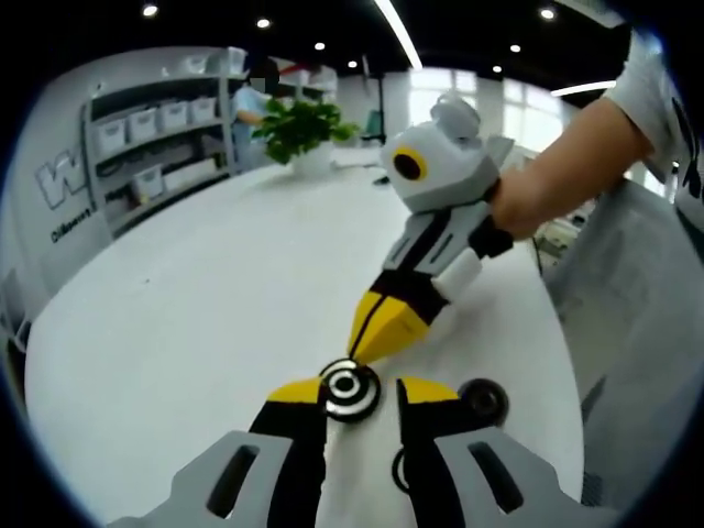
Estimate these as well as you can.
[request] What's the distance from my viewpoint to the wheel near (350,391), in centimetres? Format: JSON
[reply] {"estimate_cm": 13.5}
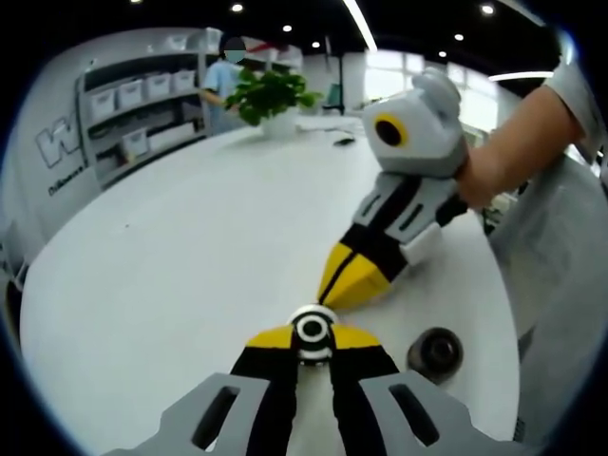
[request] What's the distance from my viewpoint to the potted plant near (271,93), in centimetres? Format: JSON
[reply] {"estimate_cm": 57.6}
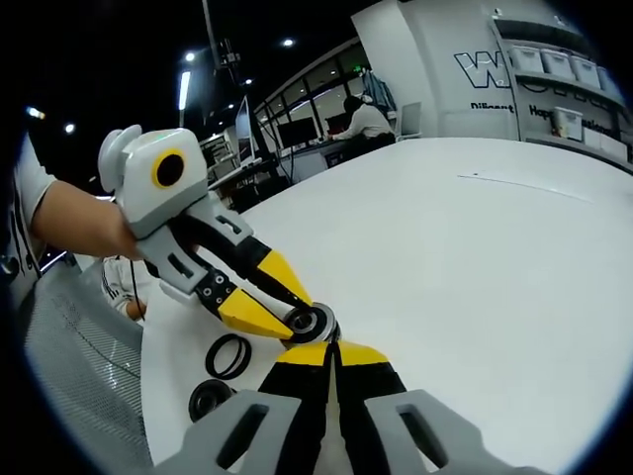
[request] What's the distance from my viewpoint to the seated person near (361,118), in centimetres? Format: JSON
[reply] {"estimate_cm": 156.2}
